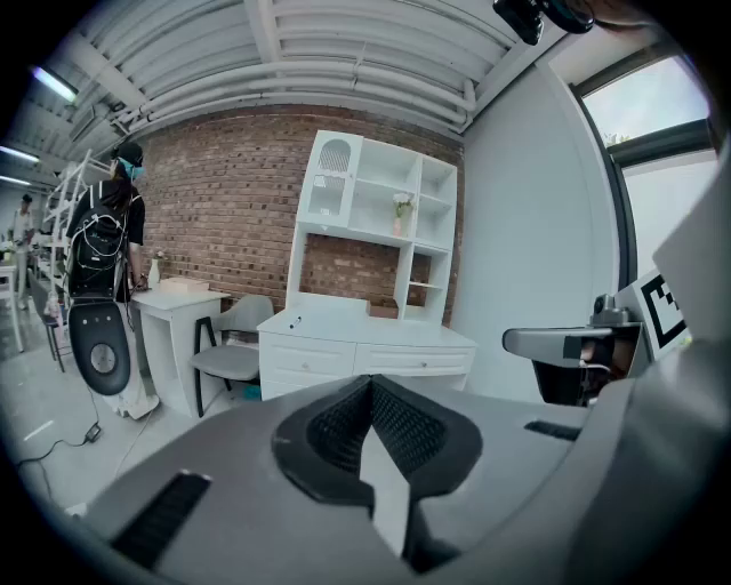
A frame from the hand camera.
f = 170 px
The desk at (363, 341) has a depth from the camera of sixty-six centimetres.
The spot at (443, 365) has a depth from the camera of seventy-three centimetres.
The segment joining the spot at (299, 353) and the desk at (363, 341) has a length of twenty-six centimetres.
In this image, the depth of the spot at (216, 271) is roughly one hundred fourteen centimetres.
The z-distance from the camera to the spot at (452, 360) is seventy-three centimetres.
The camera sees the spot at (483, 153) at a depth of one hundred nine centimetres.
